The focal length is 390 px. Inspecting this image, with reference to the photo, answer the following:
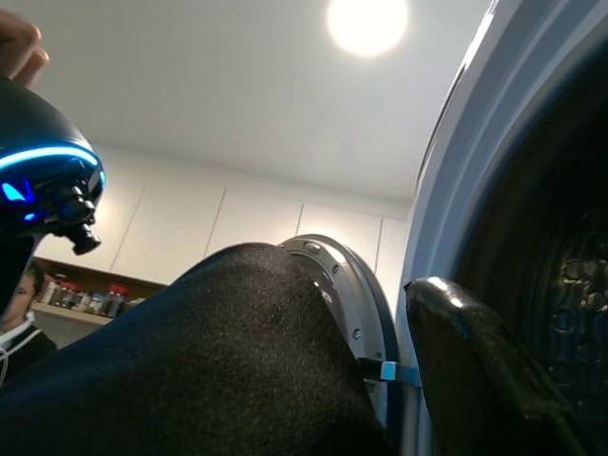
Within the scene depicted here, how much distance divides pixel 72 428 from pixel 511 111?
0.829ft

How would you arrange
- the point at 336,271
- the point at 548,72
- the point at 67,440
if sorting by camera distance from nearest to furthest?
1. the point at 67,440
2. the point at 548,72
3. the point at 336,271

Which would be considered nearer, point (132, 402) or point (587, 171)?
point (132, 402)

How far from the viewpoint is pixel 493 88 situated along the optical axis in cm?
23.2

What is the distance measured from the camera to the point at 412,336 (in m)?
0.096

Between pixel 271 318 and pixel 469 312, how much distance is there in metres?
0.040

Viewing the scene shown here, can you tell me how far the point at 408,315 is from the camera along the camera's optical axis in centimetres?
9.7

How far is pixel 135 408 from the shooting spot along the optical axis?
0.066 metres

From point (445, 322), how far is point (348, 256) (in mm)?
388

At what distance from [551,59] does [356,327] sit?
288 millimetres

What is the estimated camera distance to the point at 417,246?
306 mm

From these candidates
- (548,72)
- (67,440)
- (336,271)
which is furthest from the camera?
(336,271)

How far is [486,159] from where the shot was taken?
0.260 meters

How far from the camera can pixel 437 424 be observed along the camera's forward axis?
3.18 inches

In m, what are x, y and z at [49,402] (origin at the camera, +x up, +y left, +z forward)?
(-0.030, 0.043, 0.065)

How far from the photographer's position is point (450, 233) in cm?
28.5

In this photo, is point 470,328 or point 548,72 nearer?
point 470,328

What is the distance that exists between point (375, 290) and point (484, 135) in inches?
8.88

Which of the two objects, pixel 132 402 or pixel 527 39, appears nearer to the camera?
pixel 132 402

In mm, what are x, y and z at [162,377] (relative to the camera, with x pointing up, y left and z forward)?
(-28, 26, 71)

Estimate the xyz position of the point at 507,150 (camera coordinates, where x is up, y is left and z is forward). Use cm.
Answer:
(4.8, -12.9, 24.2)

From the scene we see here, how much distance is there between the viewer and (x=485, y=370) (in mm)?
64

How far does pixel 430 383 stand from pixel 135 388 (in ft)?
0.196
